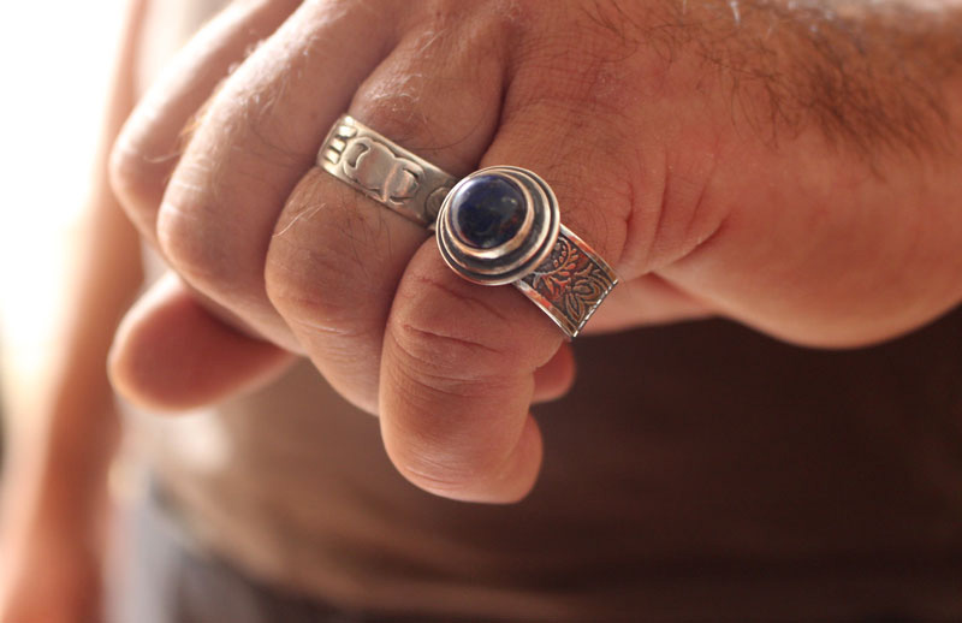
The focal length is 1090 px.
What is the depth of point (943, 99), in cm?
18.3
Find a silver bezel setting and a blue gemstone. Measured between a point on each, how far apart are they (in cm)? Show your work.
Silver bezel setting: at (511, 249), depth ≈ 14.5 cm
Blue gemstone: at (487, 211), depth ≈ 14.3 cm
Offset in the image plane ≈ 0.6 cm
Depth offset = 14.5 - 14.3 = 0.2 cm
Total distance = √(offset in the image plane² + depth offset²) = √(0.6² + 0.2²) = 0.6 cm
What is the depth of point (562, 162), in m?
0.150
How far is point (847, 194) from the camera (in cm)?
17.8
